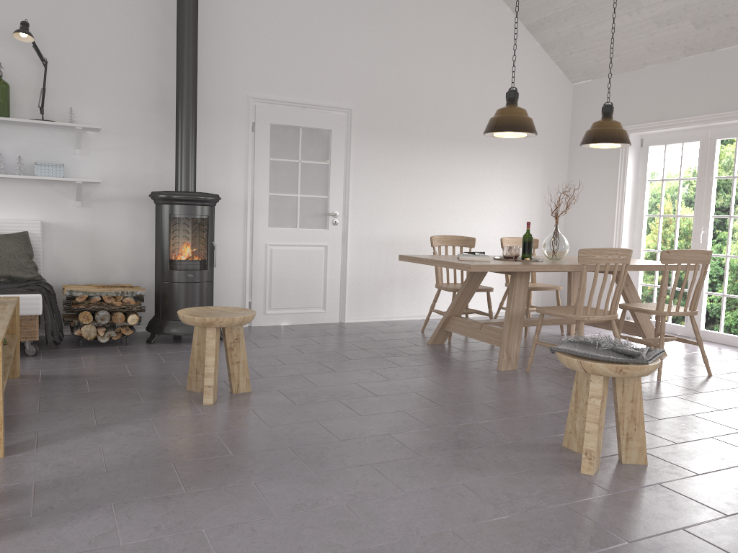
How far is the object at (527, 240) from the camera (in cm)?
503.6
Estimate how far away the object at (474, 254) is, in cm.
485.6
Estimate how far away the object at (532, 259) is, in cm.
502.9
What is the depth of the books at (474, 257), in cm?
485.8
